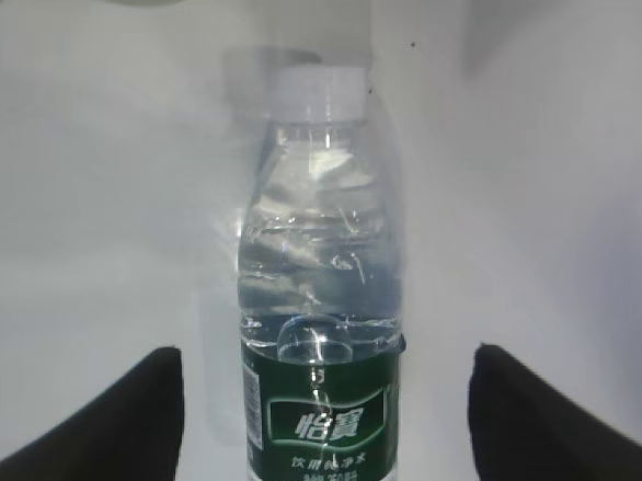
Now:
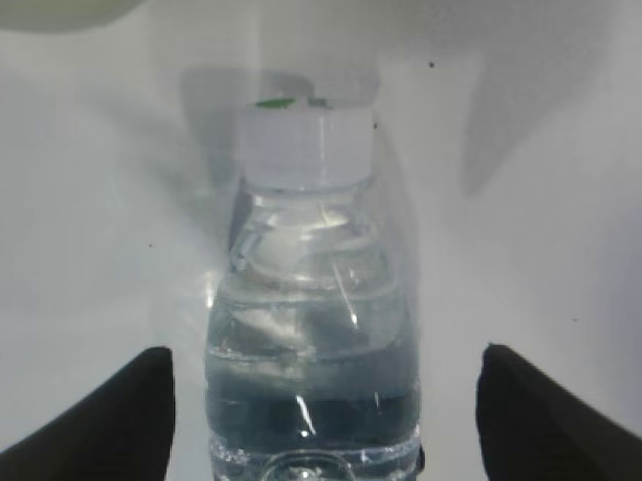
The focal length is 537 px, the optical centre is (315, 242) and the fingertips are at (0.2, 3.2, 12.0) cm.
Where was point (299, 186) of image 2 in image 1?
[311, 120]
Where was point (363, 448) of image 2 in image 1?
[356, 318]
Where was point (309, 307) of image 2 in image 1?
[318, 214]
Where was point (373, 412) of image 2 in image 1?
[364, 290]
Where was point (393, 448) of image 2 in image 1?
[379, 321]
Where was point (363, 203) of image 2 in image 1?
[358, 141]
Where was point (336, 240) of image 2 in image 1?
[338, 166]
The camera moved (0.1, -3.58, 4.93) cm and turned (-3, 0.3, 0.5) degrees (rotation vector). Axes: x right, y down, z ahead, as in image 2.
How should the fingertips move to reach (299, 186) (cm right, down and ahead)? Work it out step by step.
In image 1: (311, 120)
Lens distortion: small
Without the rotation = (311, 120) rotated by (3, -0.3, -0.5) degrees = (307, 90)
Parallax in y = 90 - 186 = -96 px
Pixels from centre = 90 - 242 = -152 px
Depth = (focal length · move down - pixels from centre · move ahead) / parallax = (537 · (-3.58) - (-152) · 4.93) / (-96) = (-1922.46 - (-749.36)) / (-96) = -1173.1 / (-96) = 12.2 cm
Right of the camera = (x - centre x) · depth / focal length = (299 - 315) · 12.2 / 537 = -0.4 cm
Down from the camera = (y - centre y) · depth / focal length = (186 - 242) · 12.2 / 537 = -1.3 cm
Offset = (right, down, depth) - fingertips = (-0.4, -1.3, 12.2) - (0.2, 3.2, 12.0) = (-0.6, -4.5, 0.2) cm
Between the fingers? no
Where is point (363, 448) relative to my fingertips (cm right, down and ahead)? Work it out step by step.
In image 1: (356, 318)
Lens distortion: small
Without the rotation = (356, 318) rotated by (3, -0.3, -0.5) degrees = (353, 289)
Parallax in y = 289 - 448 = -159 px
Pixels from centre = 289 - 242 = 47 px
Depth = (focal length · move down - pixels from centre · move ahead) / parallax = (537 · (-3.58) - 47 · 4.93) / (-159) = (-1922.46 - 231.71) / (-159) = -2154.17 / (-159) = 13.5 cm
Right of the camera = (x - centre x) · depth / focal length = (363 - 315) · 13.5 / 537 = 1.2 cm
Down from the camera = (y - centre y) · depth / focal length = (448 - 242) · 13.5 / 537 = 5.2 cm
Offset = (right, down, depth) - fingertips = (1.2, 5.2, 13.5) - (0.2, 3.2, 12.0) = (1.0, 2.0, 1.5) cm
Between the fingers? no
